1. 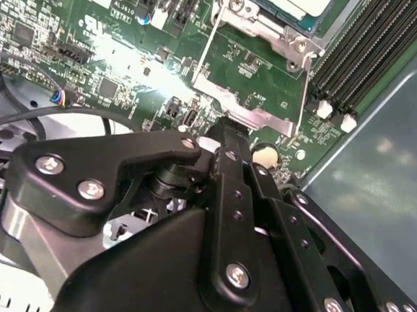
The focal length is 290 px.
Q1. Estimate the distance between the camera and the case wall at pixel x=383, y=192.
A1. 7.0 inches

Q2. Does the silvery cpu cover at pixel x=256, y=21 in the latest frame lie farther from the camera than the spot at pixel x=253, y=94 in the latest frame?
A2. no

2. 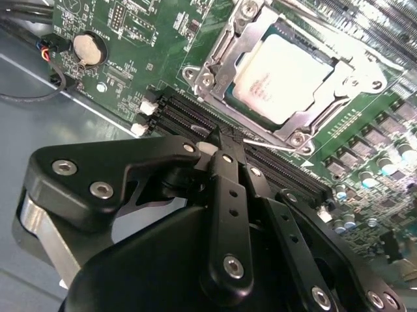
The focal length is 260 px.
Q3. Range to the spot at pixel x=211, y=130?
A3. 7.3 inches

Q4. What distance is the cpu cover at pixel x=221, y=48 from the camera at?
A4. 5.8 inches

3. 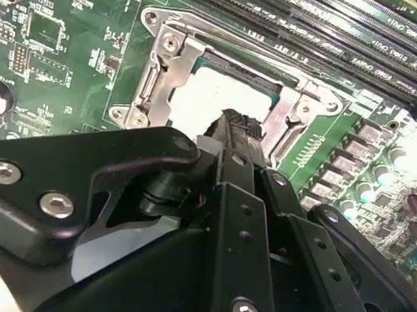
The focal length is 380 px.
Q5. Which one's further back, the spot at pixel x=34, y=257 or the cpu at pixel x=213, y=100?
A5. the cpu at pixel x=213, y=100

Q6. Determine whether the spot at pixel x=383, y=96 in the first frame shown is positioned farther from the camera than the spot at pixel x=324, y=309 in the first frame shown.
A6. yes

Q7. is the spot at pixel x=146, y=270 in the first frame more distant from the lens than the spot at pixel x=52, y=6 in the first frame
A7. no

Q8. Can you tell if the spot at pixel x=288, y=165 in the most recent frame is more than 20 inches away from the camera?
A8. no

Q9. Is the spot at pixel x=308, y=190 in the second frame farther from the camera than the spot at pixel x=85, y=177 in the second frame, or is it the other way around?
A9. the spot at pixel x=308, y=190 in the second frame

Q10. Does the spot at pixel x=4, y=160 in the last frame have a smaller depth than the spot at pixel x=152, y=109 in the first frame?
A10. yes

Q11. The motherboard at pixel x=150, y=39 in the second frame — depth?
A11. 6.3 inches

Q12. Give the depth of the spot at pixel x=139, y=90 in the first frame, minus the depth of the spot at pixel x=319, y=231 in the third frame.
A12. 3.8 inches

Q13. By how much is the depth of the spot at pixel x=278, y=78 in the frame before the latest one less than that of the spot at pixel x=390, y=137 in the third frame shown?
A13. 1.5 inches

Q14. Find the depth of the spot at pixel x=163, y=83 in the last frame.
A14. 7.0 inches

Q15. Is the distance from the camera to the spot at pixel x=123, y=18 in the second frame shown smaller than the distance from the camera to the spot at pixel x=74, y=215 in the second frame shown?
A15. no

